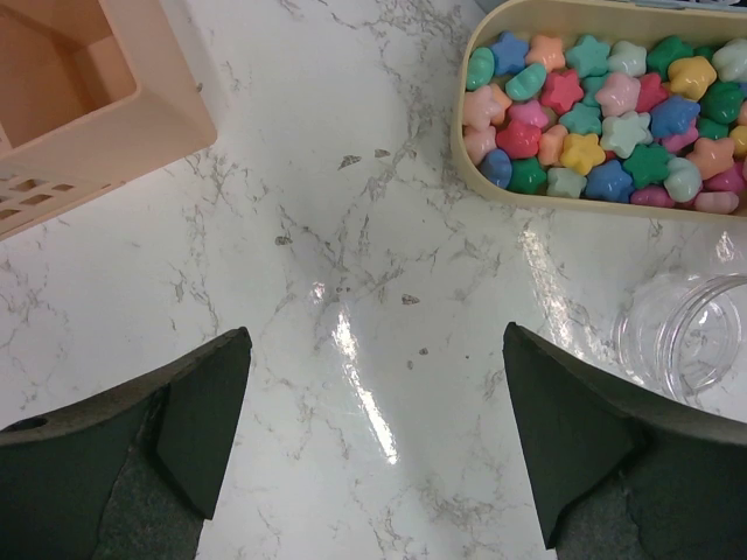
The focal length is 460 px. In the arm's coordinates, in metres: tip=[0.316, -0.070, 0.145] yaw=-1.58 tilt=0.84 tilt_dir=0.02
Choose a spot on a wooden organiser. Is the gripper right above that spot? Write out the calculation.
Wooden organiser: at (613, 22)
Where the gripper would land: (386, 303)
Gap right in the image: about 0.123 m
Gap up in the image: about 0.151 m
Image right, in the arm's axes = (cos(yaw), sin(yaw)) = (cos(-1.58), sin(-1.58)) = (-0.009, -1.000)
Image up, in the arm's axes = (-sin(yaw), cos(yaw)) = (1.000, -0.009)
Move = gap right * image right + gap up * image up = 0.123 * (-0.009, -1.000) + 0.151 * (1.000, -0.009) = (0.150, -0.124) m
Goal = tip + move = (0.316, -0.070) + (0.150, -0.124) = (0.466, -0.194) m
Length of the move = sqrt(0.150^2 + (-0.124)^2) = 0.195 m
Lined up (within 0.02 m)? 0.195 >= 0.02, so no
